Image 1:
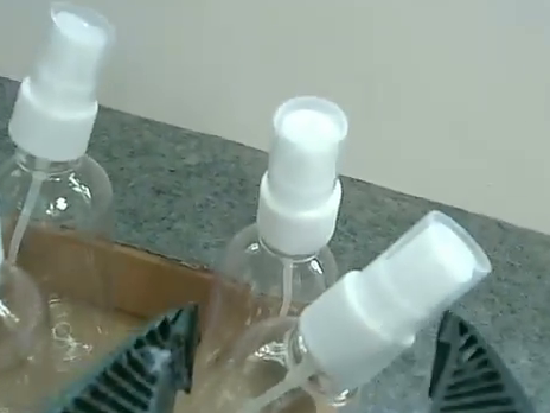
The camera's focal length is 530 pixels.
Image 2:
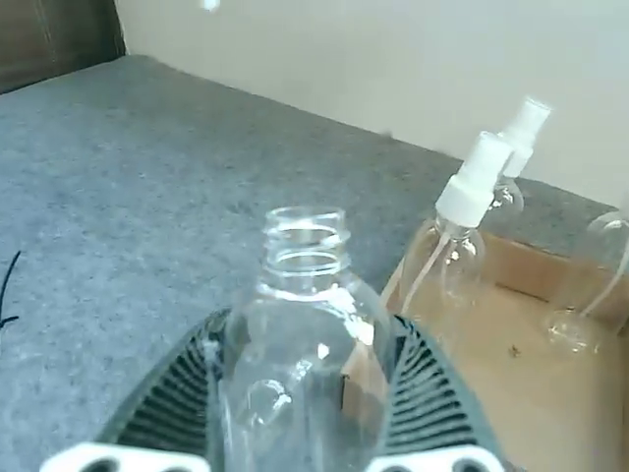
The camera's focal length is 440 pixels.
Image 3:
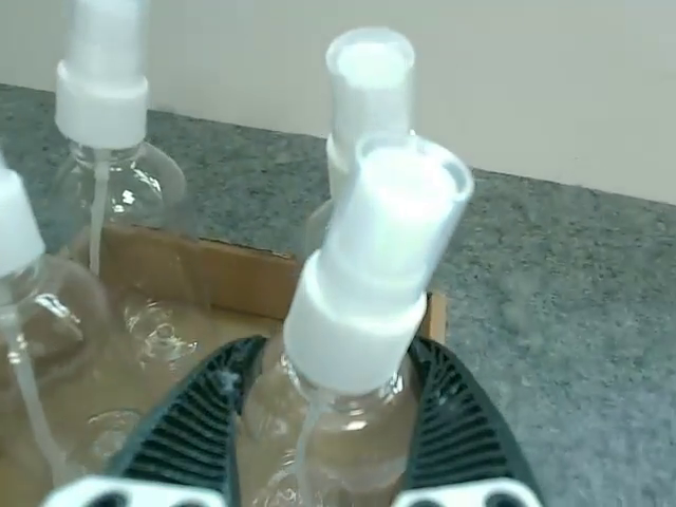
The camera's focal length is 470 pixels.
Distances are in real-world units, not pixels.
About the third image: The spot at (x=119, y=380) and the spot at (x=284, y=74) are 214 mm apart.
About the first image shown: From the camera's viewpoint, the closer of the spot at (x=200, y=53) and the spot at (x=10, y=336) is the spot at (x=10, y=336).
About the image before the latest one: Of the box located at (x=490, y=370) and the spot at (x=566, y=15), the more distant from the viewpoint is the spot at (x=566, y=15).
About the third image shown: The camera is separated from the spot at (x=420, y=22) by 279 mm.
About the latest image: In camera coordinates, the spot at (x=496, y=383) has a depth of 212 mm.
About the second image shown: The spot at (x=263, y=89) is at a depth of 572 mm.
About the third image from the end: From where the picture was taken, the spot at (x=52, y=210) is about 171 mm away.
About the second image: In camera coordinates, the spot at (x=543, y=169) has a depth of 432 mm.
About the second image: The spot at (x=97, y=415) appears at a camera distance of 248 mm.
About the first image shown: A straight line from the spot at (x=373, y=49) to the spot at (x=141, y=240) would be 174 mm long.
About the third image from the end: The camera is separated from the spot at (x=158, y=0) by 325 mm.
